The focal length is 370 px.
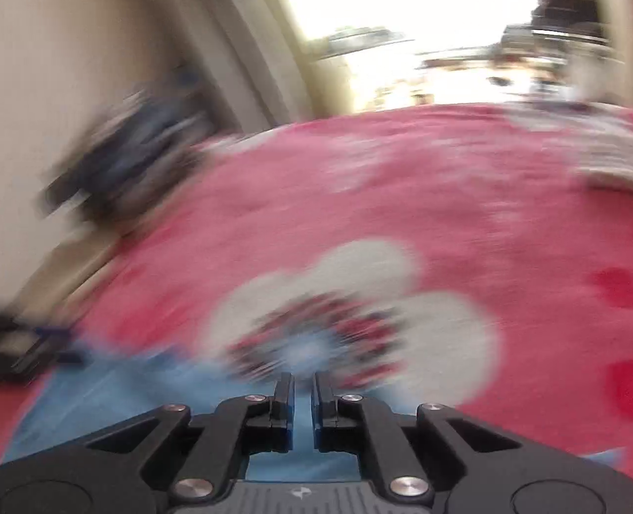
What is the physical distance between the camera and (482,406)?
0.188m

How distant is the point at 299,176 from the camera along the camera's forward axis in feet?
1.650

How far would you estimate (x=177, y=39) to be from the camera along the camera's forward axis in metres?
1.457

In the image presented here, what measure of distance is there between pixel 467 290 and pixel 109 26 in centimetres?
171.9

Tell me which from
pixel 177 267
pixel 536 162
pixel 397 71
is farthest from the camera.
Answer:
pixel 397 71

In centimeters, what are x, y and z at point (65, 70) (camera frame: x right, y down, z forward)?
(-98.3, -77.7, 107.5)

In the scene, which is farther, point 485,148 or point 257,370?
point 485,148

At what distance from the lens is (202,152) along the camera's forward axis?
0.660 metres

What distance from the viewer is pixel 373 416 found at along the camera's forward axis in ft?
0.276

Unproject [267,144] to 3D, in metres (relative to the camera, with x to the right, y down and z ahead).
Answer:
(-0.089, -0.209, 0.654)

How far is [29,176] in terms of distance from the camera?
1035 millimetres

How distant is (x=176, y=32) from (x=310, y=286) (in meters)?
1.713

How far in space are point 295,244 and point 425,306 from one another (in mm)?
164

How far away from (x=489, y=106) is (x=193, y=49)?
1.381m

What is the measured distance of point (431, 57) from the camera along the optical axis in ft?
7.204

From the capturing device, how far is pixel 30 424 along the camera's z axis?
28.6cm

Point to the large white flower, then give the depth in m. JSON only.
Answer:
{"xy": [354, 314], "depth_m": 0.278}

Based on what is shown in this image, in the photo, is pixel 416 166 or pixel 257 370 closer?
pixel 257 370
